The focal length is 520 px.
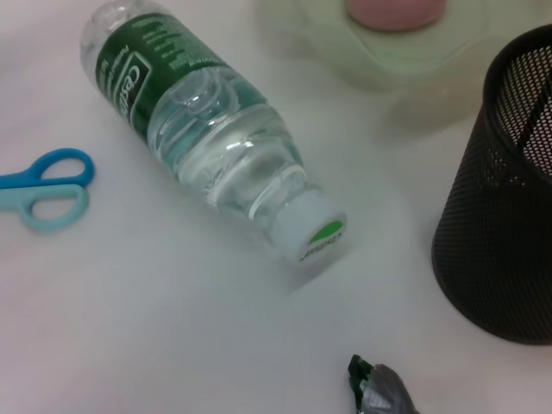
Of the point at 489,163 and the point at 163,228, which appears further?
the point at 163,228

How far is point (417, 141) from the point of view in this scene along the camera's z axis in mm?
293

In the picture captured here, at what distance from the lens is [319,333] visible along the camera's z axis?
0.771ft

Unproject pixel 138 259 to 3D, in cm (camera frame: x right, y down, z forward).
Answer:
(-7.1, 2.5, 26.1)

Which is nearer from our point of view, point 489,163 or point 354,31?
point 489,163

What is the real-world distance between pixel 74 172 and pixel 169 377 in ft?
0.434

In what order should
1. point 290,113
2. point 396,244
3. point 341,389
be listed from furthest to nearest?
point 290,113
point 396,244
point 341,389

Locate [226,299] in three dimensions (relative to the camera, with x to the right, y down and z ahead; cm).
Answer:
(-2.6, 4.3, 24.6)

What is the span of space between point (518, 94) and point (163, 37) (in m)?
0.167

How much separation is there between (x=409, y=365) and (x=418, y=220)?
0.074 m

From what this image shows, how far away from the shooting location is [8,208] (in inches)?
11.13

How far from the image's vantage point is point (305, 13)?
0.336m

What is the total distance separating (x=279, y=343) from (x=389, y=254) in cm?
6.9

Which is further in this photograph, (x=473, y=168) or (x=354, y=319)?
(x=354, y=319)

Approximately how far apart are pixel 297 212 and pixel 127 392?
10.6 cm

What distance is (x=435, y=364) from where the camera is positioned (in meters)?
0.225

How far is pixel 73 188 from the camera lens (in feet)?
0.931

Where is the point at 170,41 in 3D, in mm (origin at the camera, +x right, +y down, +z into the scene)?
(-55, -83, 261)

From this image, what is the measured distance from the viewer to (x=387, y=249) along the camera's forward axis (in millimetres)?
256

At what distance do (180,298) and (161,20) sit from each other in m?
0.143

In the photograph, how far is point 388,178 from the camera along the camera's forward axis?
28.0 centimetres

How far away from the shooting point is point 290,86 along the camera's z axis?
1.059 ft

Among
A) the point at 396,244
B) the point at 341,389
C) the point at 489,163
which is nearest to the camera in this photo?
the point at 489,163
